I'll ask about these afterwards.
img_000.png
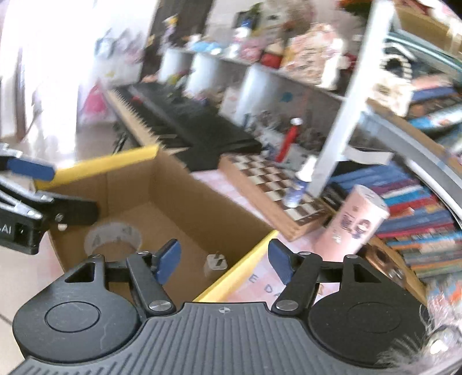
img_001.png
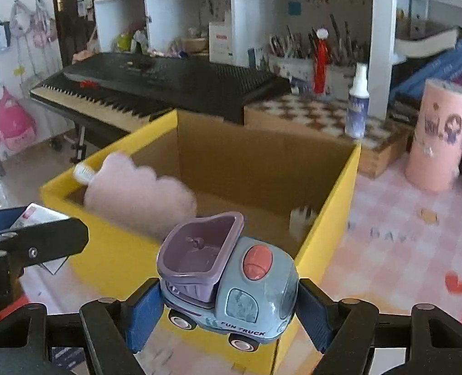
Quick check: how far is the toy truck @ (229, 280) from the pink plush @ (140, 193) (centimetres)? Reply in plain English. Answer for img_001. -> 20.0 centimeters or so.
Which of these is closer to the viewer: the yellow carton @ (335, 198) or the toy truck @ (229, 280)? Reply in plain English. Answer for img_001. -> The toy truck is nearer.
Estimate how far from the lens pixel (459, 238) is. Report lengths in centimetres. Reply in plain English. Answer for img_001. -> Depth: 37.7 centimeters.
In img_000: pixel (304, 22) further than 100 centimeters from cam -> no
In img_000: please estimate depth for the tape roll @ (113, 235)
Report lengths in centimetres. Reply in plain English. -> It's about 29.5 centimeters away.
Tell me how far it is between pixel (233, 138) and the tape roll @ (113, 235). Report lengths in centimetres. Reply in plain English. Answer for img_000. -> Roughly 46.9 centimeters in a straight line.
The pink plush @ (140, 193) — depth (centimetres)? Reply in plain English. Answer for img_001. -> Around 29.6 centimeters.
